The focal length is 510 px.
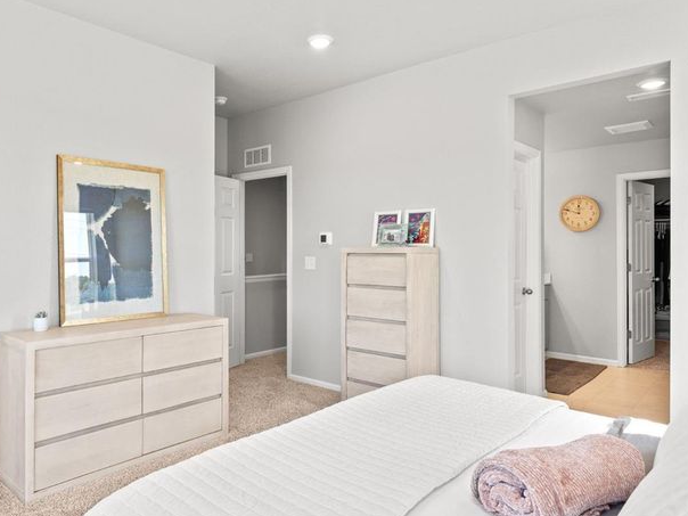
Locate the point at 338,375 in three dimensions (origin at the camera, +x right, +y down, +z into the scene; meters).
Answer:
(-0.06, 1.01, 4.50)

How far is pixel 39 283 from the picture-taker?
2.76 meters

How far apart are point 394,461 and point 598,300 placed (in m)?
5.27

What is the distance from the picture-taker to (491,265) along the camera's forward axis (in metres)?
3.70

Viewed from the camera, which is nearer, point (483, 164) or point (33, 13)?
point (33, 13)

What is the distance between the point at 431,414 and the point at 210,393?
169cm

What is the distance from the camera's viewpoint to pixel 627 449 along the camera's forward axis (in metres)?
1.46

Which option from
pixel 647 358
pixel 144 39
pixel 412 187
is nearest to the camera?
pixel 144 39

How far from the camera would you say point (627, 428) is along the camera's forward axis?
1915 millimetres

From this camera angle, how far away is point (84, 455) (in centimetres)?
252

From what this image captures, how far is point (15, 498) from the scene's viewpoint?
91.6 inches

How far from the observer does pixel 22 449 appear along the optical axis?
232cm

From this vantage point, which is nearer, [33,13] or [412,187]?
[33,13]

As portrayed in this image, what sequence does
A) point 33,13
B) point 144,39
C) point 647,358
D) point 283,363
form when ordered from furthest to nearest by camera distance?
point 647,358 > point 283,363 > point 144,39 > point 33,13

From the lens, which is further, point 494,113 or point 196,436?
point 494,113

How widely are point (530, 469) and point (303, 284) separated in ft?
11.6

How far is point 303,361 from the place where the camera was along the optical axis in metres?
4.75

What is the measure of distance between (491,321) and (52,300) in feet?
9.31

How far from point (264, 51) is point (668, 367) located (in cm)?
525

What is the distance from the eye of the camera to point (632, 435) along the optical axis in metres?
1.81

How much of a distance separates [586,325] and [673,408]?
3251 millimetres

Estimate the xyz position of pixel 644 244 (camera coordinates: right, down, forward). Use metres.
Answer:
(3.35, -0.16, 6.34)

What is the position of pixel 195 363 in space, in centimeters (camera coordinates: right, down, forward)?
(-92, 65, 309)
